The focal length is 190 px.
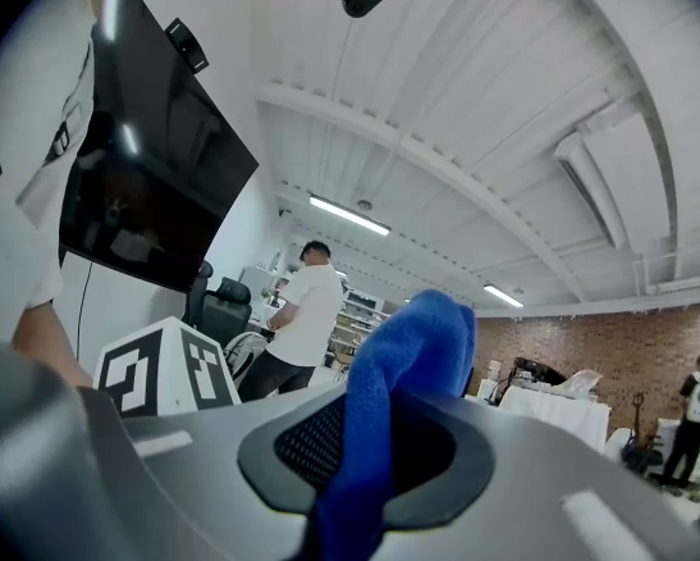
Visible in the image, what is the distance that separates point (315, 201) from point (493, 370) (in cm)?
489.4

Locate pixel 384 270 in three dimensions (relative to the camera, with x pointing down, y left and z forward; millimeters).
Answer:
(-246, -861, 4760)

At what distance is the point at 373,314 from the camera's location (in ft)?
15.447

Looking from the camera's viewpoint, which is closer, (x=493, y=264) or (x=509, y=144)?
(x=509, y=144)

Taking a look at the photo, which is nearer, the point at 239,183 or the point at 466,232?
the point at 239,183

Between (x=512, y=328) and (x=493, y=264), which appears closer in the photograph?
(x=493, y=264)

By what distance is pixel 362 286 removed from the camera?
4933 mm

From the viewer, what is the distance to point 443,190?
2.053 meters

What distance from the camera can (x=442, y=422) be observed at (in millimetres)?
57

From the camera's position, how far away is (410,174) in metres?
2.061

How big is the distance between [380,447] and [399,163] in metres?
2.424

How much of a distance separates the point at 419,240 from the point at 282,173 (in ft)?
8.403

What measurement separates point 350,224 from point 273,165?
170.4 cm

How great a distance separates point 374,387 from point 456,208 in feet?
8.958

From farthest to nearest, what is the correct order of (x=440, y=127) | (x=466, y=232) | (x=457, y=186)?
(x=466, y=232)
(x=457, y=186)
(x=440, y=127)

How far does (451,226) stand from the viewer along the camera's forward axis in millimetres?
2582

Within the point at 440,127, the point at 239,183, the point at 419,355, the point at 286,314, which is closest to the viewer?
the point at 419,355

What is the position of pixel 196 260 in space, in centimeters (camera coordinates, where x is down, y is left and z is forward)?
(-9.1, 67.5, 74.2)

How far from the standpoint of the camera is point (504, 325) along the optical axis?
378.8cm

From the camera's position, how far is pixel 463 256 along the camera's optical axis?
3148 millimetres

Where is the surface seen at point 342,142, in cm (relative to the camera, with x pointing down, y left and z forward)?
(-157.6, 11.8, 196.7)

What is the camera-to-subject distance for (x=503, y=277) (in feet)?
10.269

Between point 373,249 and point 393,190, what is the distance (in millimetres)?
1959
